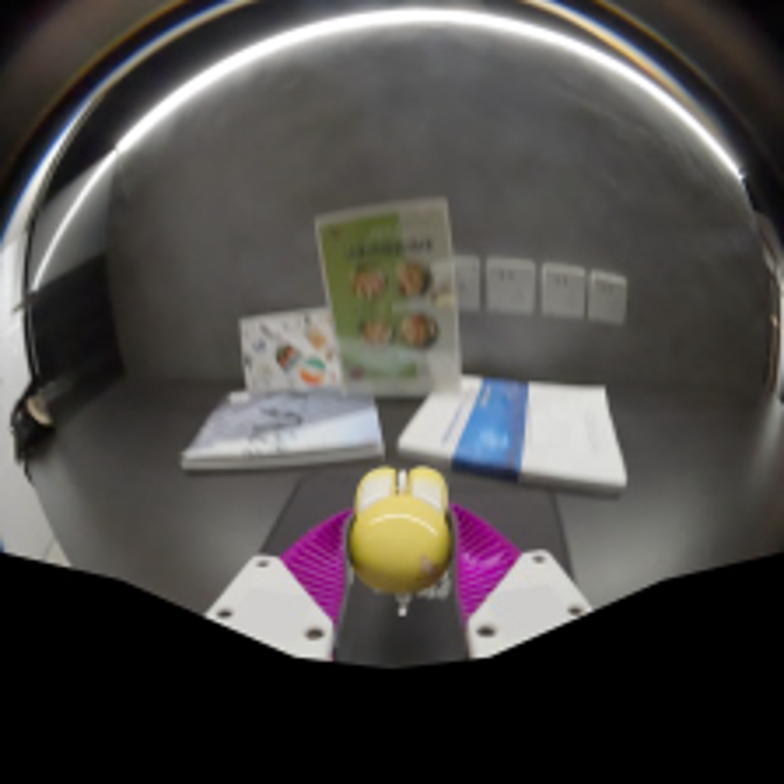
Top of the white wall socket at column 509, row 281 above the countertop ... 234 mm
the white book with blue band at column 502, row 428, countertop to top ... 33 mm
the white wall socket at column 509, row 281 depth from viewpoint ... 486 mm
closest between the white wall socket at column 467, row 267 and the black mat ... the black mat
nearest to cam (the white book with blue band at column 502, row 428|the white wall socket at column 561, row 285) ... the white book with blue band
